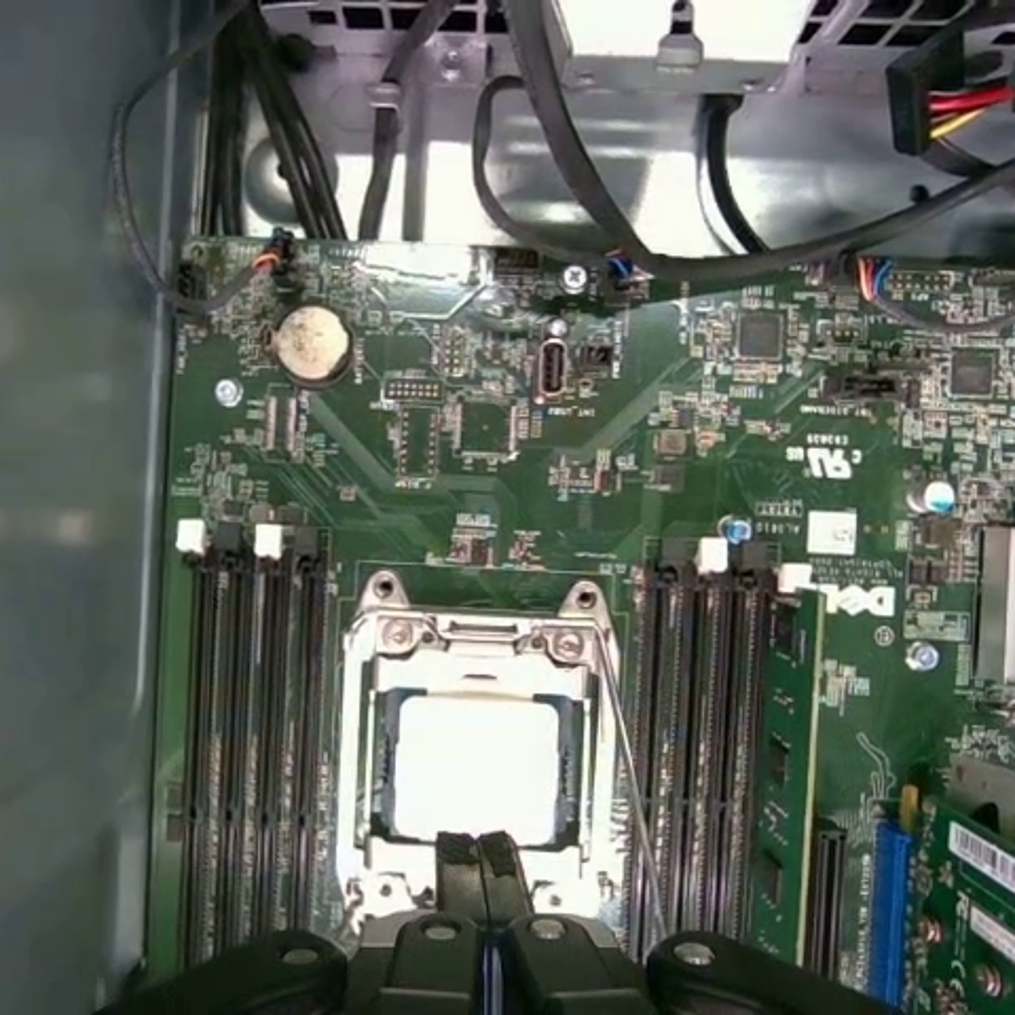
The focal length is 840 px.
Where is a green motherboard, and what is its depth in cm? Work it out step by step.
Position in the image: (751, 485)
Edges: (164, 607), (978, 633)
Span in the image = sqrt((978 - 164)^2 + (633 - 607)^2) = 814 px
True span: about 22.5 cm
Depth = focal length * true span / span in the image = 840 * 22.5 / 814 = 23.2 cm
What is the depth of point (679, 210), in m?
0.243
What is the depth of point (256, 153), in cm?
25.0
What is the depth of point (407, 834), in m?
0.225
